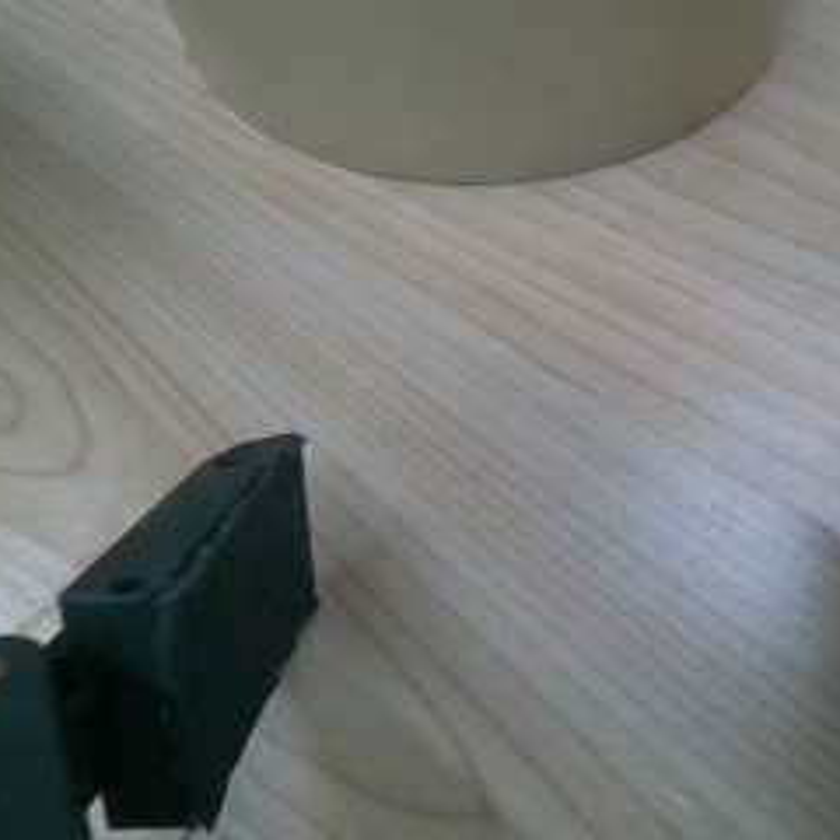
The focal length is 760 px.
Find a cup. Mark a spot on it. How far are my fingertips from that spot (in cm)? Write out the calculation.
Where the fingertips would meet: pixel (586, 478), depth ≈ 11.2 cm
Cup: pixel (470, 92), depth ≈ 12.2 cm
Ahead = object depth − fingertip depth = 12.2 − 11.2 = 1.0 cm
Right of the fingertips ≈ -1.8 cm
Down from the fingertips ≈ -6.1 cm
Total distance = √(ahead² + right² + down²) = √(1.0² + (-1.8)² + (-6.1)²) = 6.4 cm
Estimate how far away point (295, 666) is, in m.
0.098
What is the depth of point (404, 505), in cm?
10.9
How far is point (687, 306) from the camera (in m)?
0.126
